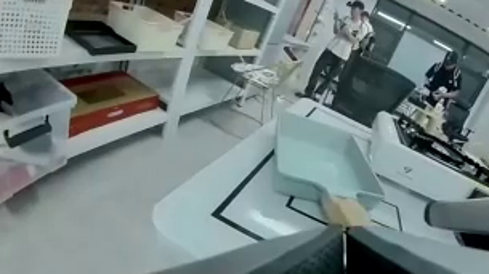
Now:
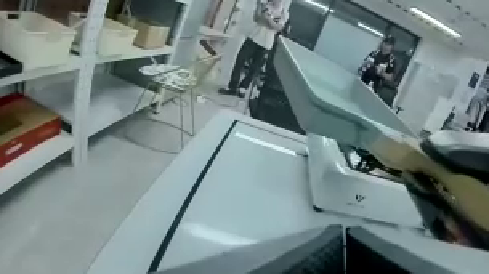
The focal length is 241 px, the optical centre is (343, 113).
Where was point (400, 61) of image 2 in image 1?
[473, 81]
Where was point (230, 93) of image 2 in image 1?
[305, 97]
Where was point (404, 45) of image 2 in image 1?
[481, 66]
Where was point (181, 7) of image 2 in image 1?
[271, 15]
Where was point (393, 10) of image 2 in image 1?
[471, 29]
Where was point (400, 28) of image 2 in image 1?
[477, 47]
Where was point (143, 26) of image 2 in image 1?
[237, 29]
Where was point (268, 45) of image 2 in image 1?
[345, 56]
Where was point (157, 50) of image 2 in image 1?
[247, 51]
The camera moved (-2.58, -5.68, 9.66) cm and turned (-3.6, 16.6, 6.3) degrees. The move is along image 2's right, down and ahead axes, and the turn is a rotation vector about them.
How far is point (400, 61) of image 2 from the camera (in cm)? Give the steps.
In image 1: (473, 81)
Lens distortion: too large to triangulate
Estimated depth ≈ 498.0 cm
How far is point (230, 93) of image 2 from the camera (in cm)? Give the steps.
In image 1: (305, 97)
Lens distortion: too large to triangulate
Estimated depth ≈ 319.2 cm
